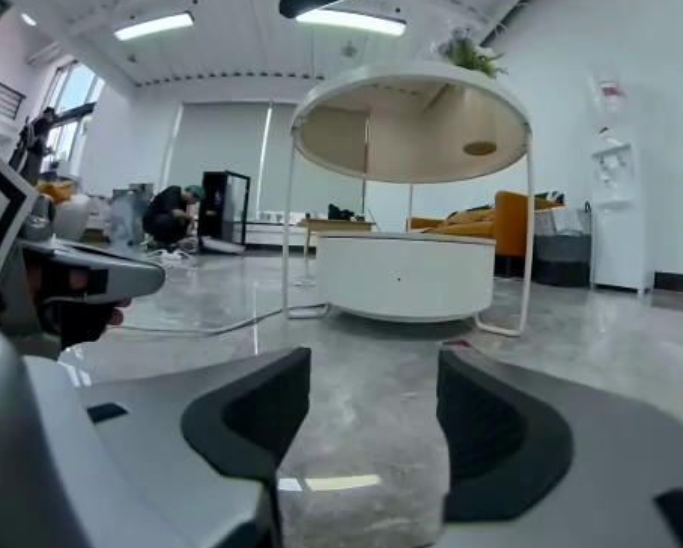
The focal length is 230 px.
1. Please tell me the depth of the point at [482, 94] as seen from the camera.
24.6 cm.
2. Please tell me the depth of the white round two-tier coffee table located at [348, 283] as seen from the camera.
43.6 cm.
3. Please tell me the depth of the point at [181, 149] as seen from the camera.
328.6 cm.
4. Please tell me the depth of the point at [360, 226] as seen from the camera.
275.5 cm.
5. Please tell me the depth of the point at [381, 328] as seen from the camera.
46.6 cm.
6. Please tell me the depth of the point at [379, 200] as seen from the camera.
348.8 cm.
